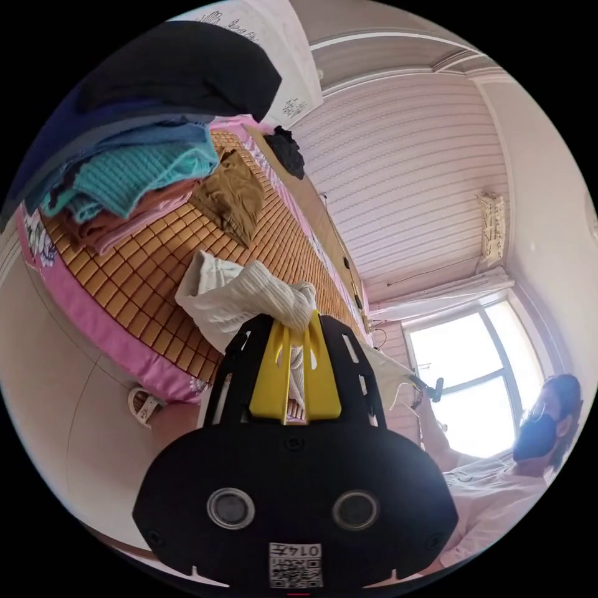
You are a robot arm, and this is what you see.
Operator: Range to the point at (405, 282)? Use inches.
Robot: approx. 83.7 in
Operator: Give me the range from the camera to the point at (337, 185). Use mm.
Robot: approx. 1498 mm
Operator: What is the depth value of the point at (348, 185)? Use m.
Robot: approx. 1.478 m
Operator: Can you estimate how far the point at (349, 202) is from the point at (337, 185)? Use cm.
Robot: approx. 21.5 cm
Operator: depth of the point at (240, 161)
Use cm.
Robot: approx. 42.1 cm
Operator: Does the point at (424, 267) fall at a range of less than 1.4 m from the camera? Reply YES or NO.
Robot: NO
